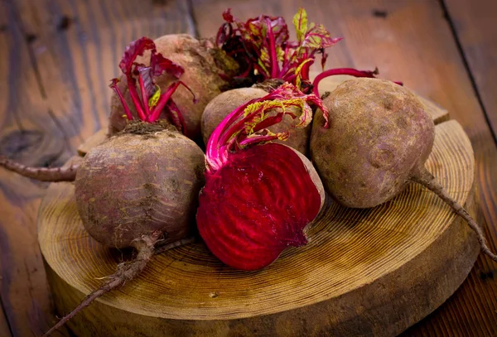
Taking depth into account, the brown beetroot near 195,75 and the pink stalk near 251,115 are ten centimetres apart.
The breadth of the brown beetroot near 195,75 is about ten centimetres.
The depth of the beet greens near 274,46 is seventy centimetres.
